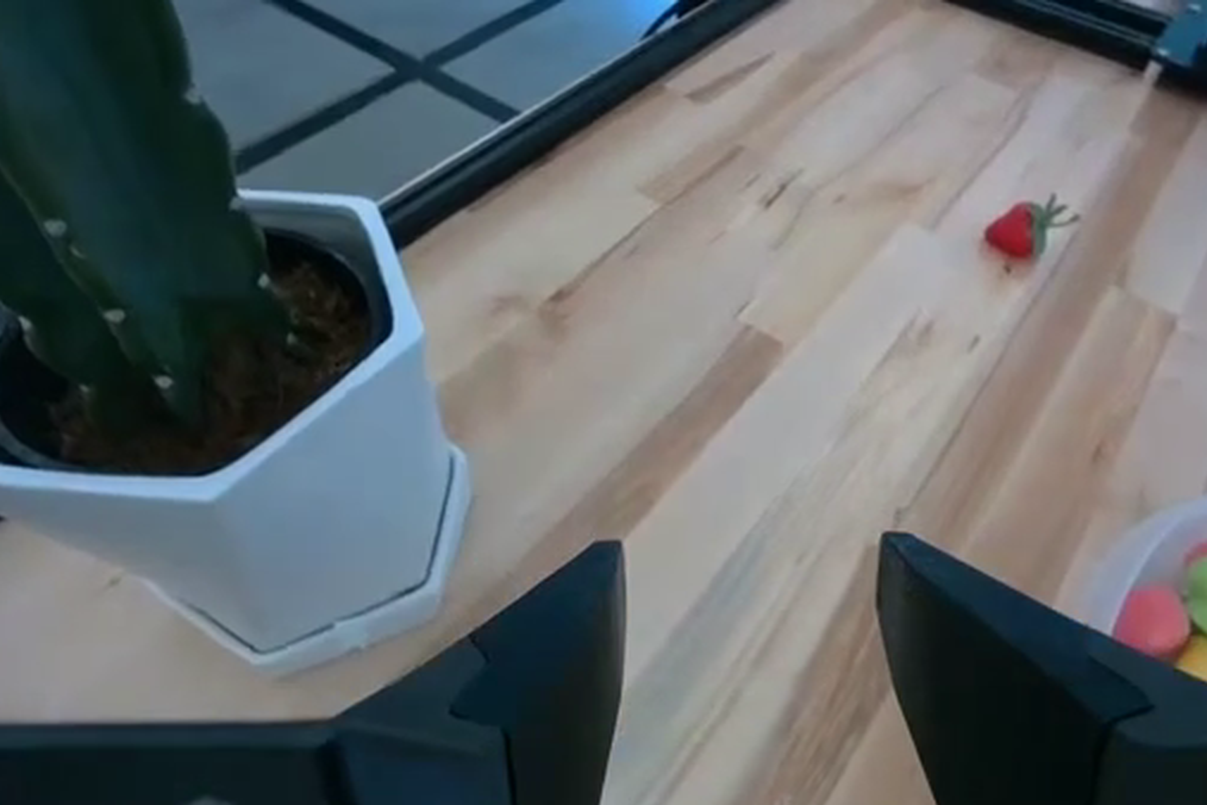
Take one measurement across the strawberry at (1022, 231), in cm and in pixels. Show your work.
True size ≈ 5.0 cm
Edge pixels: (1002, 251), (1056, 200)
Size in the image = sqrt((1056 - 1002)^2 + (251 - 200)^2) = 74 px
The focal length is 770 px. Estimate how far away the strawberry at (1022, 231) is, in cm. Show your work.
Depth = focal length * true size / size in the image = 770 * 5.0 / 74 = 52.0 cm
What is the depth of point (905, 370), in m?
0.439
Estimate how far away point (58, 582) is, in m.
0.327
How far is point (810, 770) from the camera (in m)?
0.306
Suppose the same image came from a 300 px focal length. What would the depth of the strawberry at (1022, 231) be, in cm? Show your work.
Depth = focal length * true size / size in the image = 300 * 5.0 / 74 = 20.3 cm
